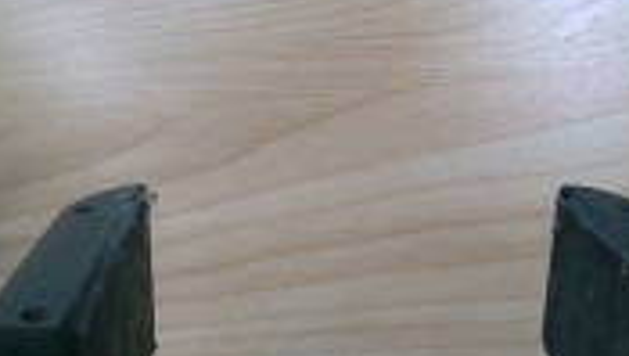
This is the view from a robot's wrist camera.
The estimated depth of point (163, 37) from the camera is 233 millimetres.
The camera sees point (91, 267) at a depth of 78 millimetres.
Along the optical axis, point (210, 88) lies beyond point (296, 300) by 55 millimetres.
